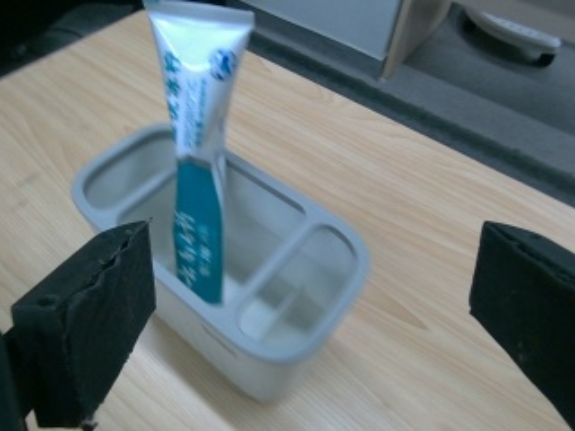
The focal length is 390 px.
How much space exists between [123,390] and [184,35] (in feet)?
0.709

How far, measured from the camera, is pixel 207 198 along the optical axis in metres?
0.196

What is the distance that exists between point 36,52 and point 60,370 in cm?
170.8

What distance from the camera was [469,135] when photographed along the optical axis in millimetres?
1258

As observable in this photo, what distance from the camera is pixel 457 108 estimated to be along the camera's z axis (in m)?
1.334

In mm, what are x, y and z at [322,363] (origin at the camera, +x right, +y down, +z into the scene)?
(24, 100, 263)

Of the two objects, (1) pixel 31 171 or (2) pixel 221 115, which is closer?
(2) pixel 221 115

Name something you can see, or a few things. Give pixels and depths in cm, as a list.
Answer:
- tube (196, 153): 17.7 cm
- holder (295, 358): 15.3 cm

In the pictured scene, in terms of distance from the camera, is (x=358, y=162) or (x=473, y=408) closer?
(x=473, y=408)

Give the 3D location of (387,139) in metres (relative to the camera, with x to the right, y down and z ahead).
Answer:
(0.100, -0.077, 0.394)

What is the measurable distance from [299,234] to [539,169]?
4.146ft

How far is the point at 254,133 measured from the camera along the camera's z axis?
0.390 metres

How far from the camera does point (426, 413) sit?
0.814 ft

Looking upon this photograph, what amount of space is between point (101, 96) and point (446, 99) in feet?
4.073

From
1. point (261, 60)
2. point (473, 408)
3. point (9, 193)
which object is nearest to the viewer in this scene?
point (473, 408)

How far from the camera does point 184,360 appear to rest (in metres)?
0.258

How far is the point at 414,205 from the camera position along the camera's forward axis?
0.347m

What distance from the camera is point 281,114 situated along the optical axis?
1.344ft
